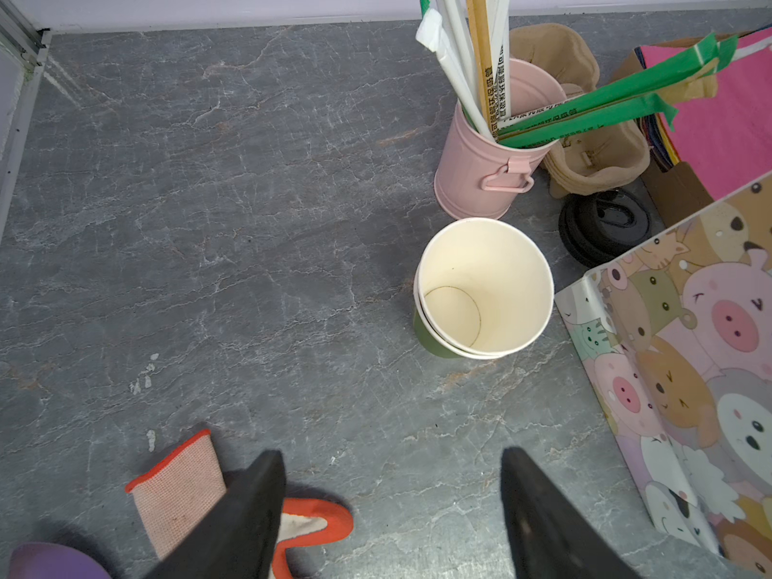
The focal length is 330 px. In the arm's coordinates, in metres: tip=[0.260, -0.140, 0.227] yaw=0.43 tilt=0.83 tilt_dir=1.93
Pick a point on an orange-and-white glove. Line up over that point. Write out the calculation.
Orange-and-white glove: pixel (177, 480)
Where the gripper would land: (367, 433)
Gap right in the image ≈ -0.152 m
Gap up in the image ≈ -0.030 m
Image right, in the arm's axes = (cos(yaw), sin(yaw)) = (cos(0.43), sin(0.43)) = (0.909, 0.417)
Image up, in the arm's axes = (-sin(yaw), cos(yaw)) = (-0.417, 0.909)
Move = gap right * image right + gap up * image up = -0.152 * (0.909, 0.417) + (-0.030) * (-0.417, 0.909) = (-0.126, -0.091) m
Target = tip + move = (0.260, -0.140) + (-0.126, -0.091) = (0.134, -0.231) m
Distance to move = sqrt((-0.126)^2 + (-0.091)^2) = 0.155 m
Lined up to begin with (within 0.02 m)? 0.155 >= 0.02, so no
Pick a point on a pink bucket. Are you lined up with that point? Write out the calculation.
Pink bucket: pixel (488, 165)
Where the gripper would land: (367, 433)
Gap right in the image ≈ 0.099 m
Gap up in the image ≈ 0.202 m
Image right, in the arm's axes = (cos(yaw), sin(yaw)) = (cos(0.43), sin(0.43)) = (0.909, 0.417)
Image up, in the arm's axes = (-sin(yaw), cos(yaw)) = (-0.417, 0.909)
Move = gap right * image right + gap up * image up = 0.099 * (0.909, 0.417) + 0.202 * (-0.417, 0.909) = (0.006, 0.225) m
Target = tip + move = (0.260, -0.140) + (0.006, 0.225) = (0.266, 0.085) m
Distance to move = sqrt(0.006^2 + 0.225^2) = 0.225 m
Lined up (within 0.02 m)? 0.225 >= 0.02, so no
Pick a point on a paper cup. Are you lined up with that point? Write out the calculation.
Paper cup: pixel (484, 286)
Where the gripper would land: (367, 433)
Gap right in the image ≈ 0.101 m
Gap up in the image ≈ 0.114 m
Image right, in the arm's axes = (cos(yaw), sin(yaw)) = (cos(0.43), sin(0.43)) = (0.909, 0.417)
Image up, in the arm's axes = (-sin(yaw), cos(yaw)) = (-0.417, 0.909)
Move = gap right * image right + gap up * image up = 0.101 * (0.909, 0.417) + 0.114 * (-0.417, 0.909) = (0.044, 0.146) m
Target = tip + move = (0.260, -0.140) + (0.044, 0.146) = (0.304, 0.006) m
Distance to move = sqrt(0.044^2 + 0.146^2) = 0.152 m
Lined up (within 0.02 m)? 0.152 >= 0.02, so no
